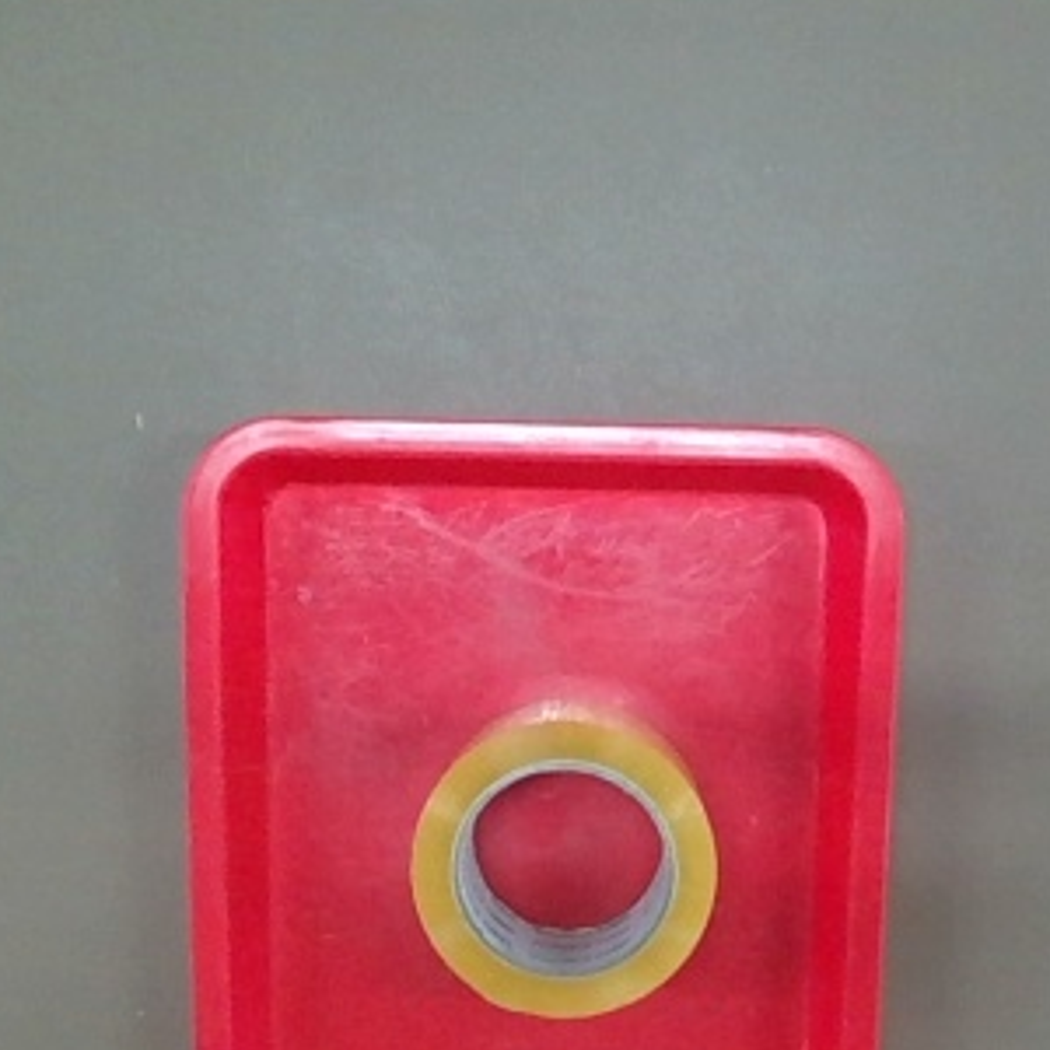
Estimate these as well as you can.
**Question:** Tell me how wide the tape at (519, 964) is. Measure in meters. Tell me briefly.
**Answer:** Side to side, the width of the tape at (519, 964) is about 0.112 metres.

